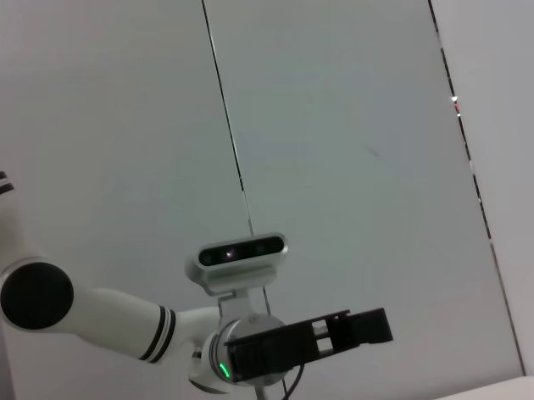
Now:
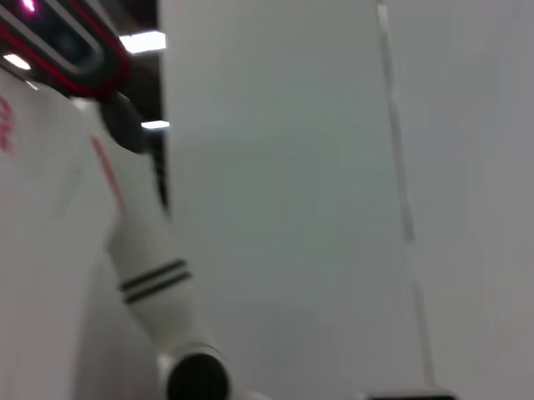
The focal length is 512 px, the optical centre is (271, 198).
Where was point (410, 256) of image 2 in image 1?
[242, 176]
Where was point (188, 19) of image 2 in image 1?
out of view
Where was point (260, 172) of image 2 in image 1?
[83, 107]
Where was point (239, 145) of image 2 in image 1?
[54, 79]
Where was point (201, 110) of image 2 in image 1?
[4, 44]
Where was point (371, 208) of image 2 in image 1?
[202, 134]
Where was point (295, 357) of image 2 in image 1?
[143, 286]
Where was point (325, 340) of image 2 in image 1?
[171, 265]
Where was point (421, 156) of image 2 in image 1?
[243, 82]
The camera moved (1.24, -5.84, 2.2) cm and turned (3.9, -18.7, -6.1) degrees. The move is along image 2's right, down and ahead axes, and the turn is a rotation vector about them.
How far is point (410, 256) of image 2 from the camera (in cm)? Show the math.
Match in image 1: (242, 176)
Lens distortion: small
Corrected for the turn = (242, 176) rotated by (-3.9, 18.7, 6.1) degrees = (413, 217)
Parallax in y = 217 - 256 = -39 px
Pixels from centre = 217 - 198 = 19 px
Depth = (focal length * move down - pixels from centre * move ahead) / parallax = (512 * (-5.84) - 19 * 2.2) / (-39) = (-2990.08 - 41.8) / (-39) = -3031.88 / (-39) = 77.7 cm
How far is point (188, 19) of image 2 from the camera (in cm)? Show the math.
Match in image 1: out of view, so can't triangulate
Estimated depth ~ 92.1 cm
